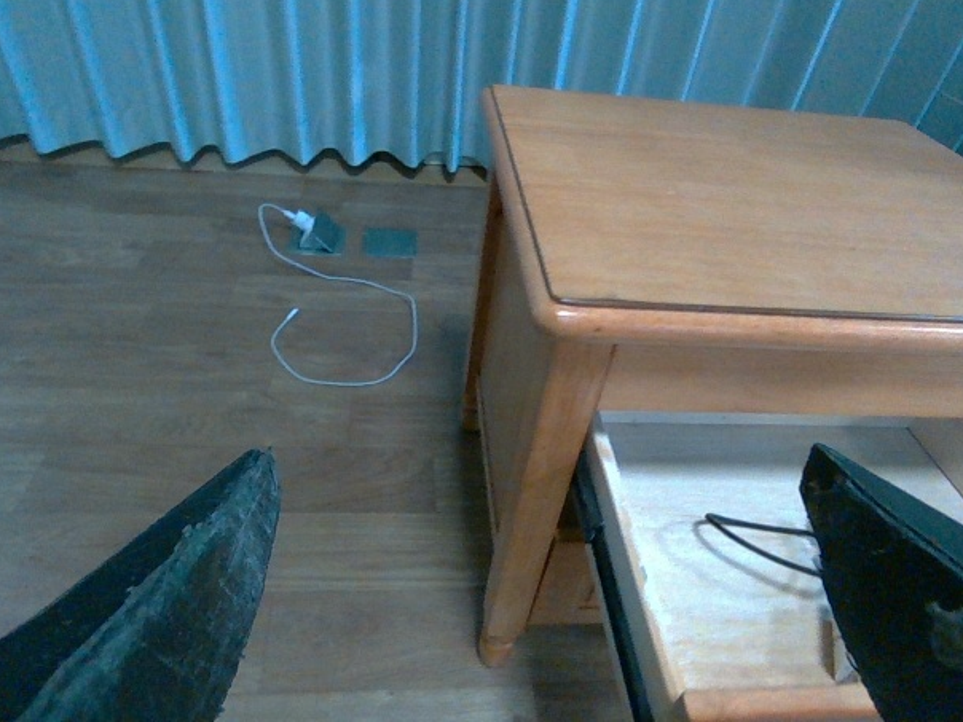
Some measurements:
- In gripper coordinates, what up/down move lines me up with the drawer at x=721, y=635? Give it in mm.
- 319 millimeters down.
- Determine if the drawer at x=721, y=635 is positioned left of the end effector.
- No.
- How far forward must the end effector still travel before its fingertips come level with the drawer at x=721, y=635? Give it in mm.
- 200 millimeters.
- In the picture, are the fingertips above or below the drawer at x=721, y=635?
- Above.
